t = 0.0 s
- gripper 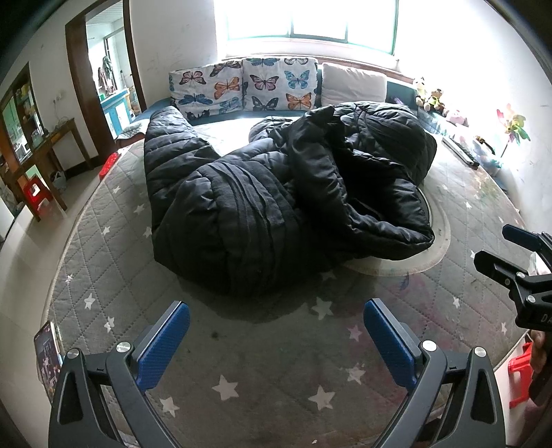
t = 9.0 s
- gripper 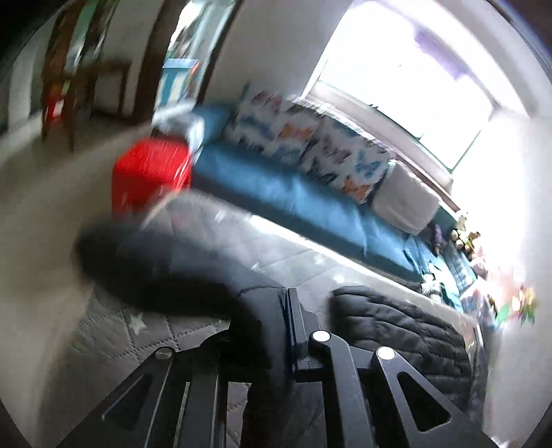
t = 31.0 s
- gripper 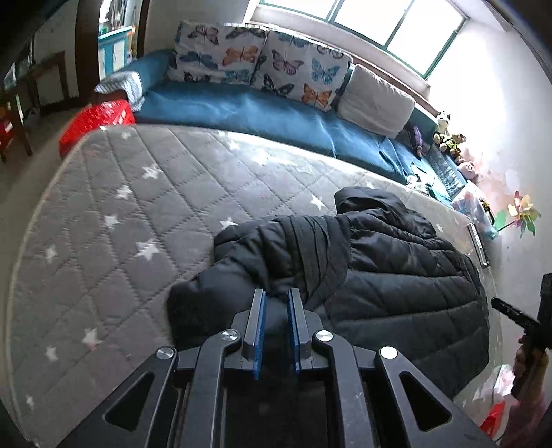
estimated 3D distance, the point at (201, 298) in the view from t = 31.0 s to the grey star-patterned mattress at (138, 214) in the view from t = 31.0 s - 193 mm.
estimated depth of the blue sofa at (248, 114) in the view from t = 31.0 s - 1236 mm.
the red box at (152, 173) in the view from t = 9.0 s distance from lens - 786 mm.
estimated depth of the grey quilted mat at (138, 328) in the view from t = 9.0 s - 224 mm.
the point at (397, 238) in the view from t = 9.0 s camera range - 1696 mm.
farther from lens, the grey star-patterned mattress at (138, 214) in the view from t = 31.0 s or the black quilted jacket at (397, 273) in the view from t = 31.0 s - The grey star-patterned mattress.
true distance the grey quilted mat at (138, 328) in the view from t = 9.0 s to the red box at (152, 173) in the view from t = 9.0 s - 776 mm.
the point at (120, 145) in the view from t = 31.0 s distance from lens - 305 mm.
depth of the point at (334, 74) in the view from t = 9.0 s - 2106 mm.
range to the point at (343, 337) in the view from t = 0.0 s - 217 mm.
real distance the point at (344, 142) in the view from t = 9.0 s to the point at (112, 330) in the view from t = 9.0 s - 1922 mm.
